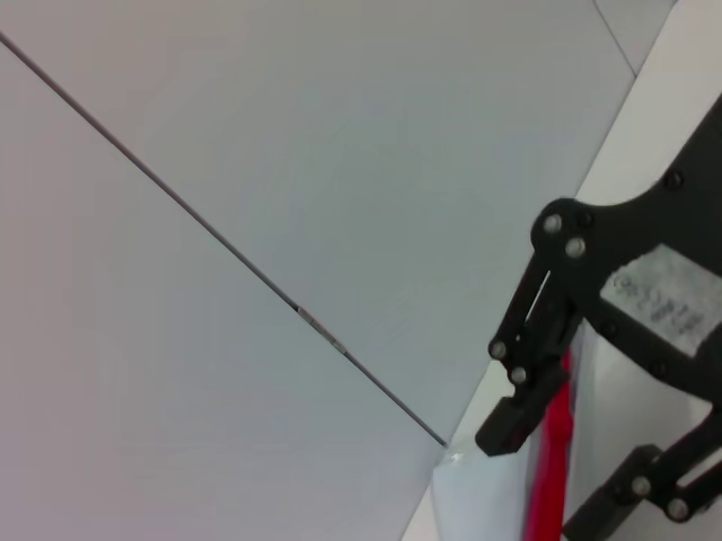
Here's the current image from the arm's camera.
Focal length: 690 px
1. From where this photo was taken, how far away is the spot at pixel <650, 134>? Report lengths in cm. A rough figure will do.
57 centimeters.
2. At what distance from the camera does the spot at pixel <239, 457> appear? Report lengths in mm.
Depth: 385 millimeters.
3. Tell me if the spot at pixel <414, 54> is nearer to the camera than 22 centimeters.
no
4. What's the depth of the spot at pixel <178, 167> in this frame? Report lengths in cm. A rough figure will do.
Looks like 37 centimeters.
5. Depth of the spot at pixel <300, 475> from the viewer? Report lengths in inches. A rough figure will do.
16 inches from the camera.
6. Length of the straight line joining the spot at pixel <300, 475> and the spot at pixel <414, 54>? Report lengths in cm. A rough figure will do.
That's roughly 28 centimeters.
